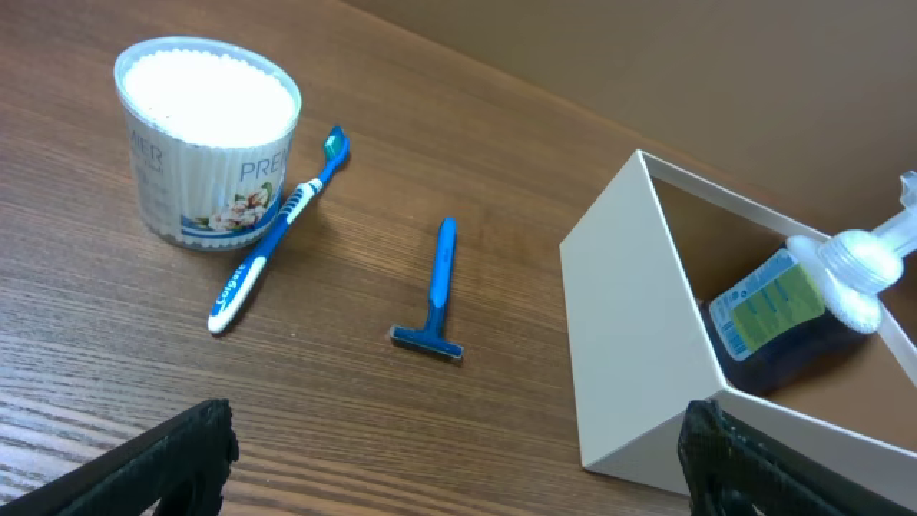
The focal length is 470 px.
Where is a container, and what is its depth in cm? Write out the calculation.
Pixel: (208, 185)
Edges: (198, 38), (237, 246)
Size in pixels = √((237 − 198)² + (246 − 38)²) = 212 px
Physical size ≈ 10.9 cm
Distance = focal length × physical size / size in pixels = 470 × 10.9 / 212 = 24.2 cm
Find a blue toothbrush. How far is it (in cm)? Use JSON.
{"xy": [239, 284], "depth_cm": 24.1}
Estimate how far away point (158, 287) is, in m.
0.23
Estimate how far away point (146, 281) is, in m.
0.23
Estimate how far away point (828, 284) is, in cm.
30.3
